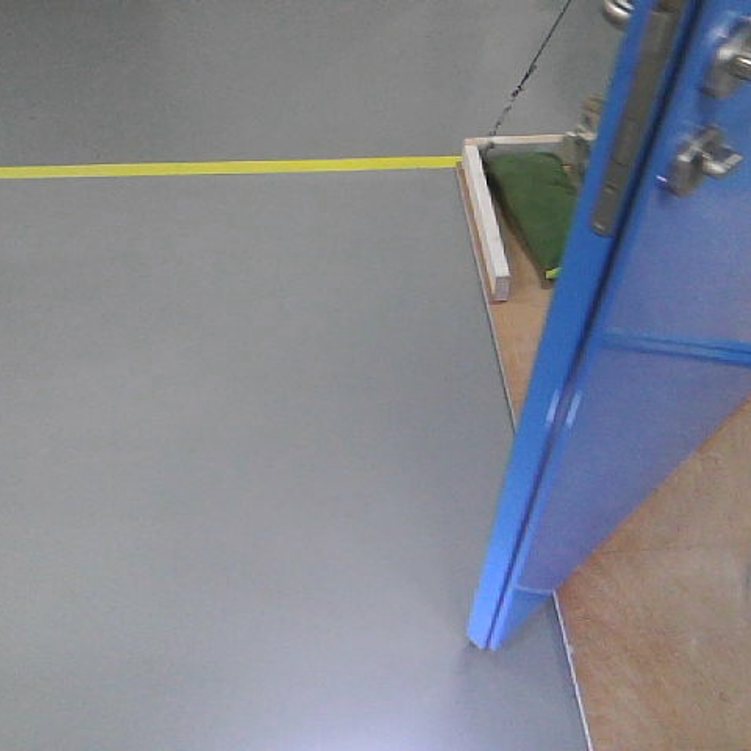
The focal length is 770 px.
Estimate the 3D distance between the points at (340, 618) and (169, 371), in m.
0.678
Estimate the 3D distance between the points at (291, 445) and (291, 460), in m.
0.039
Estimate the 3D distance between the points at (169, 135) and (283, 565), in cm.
141.1
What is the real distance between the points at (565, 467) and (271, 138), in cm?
156.7
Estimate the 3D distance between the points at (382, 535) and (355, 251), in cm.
78.3
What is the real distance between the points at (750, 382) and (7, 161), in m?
2.029
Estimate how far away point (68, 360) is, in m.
1.735
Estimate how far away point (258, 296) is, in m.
1.827
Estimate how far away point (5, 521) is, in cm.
146.1
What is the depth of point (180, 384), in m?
1.659
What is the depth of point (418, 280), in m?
1.856
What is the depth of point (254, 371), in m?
1.678
